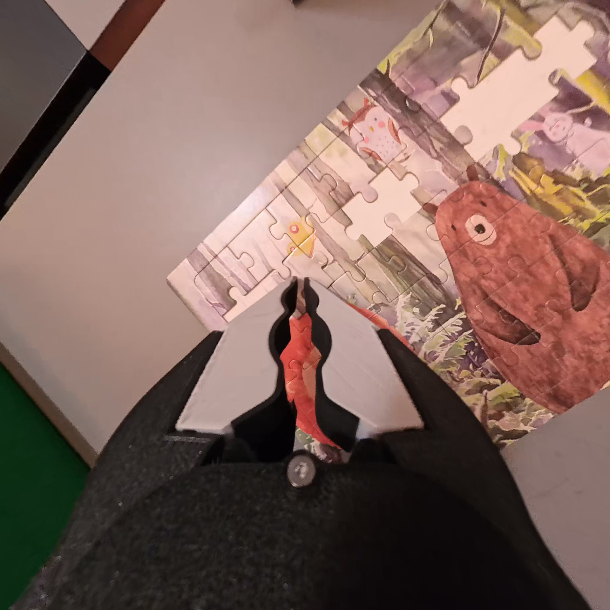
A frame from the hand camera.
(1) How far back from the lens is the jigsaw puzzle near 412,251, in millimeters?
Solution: About 149 mm
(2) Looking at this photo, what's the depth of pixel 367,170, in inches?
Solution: About 5.8 in
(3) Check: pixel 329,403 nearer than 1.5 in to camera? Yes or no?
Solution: No
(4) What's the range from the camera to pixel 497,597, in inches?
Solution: About 1.5 in
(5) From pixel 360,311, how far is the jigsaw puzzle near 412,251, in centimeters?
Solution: About 4.6 cm
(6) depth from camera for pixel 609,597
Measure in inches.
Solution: About 6.0 in
